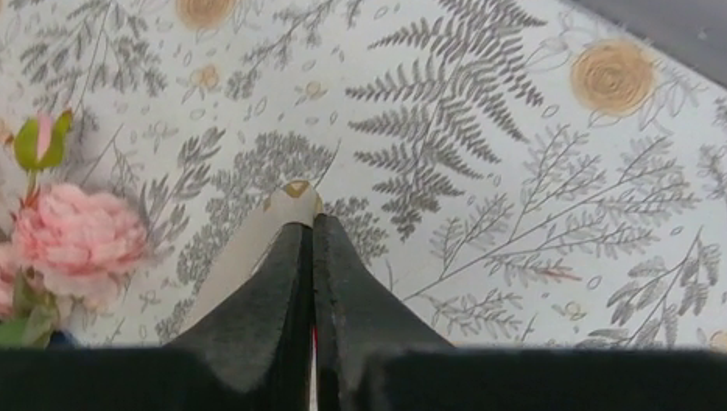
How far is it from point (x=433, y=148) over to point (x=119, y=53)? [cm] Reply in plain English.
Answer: Close to 20.2cm.
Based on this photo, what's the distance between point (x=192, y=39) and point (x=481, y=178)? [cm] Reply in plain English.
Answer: Roughly 19.0cm in a straight line.
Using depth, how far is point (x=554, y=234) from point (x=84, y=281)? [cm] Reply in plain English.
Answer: They're about 23.9cm apart.
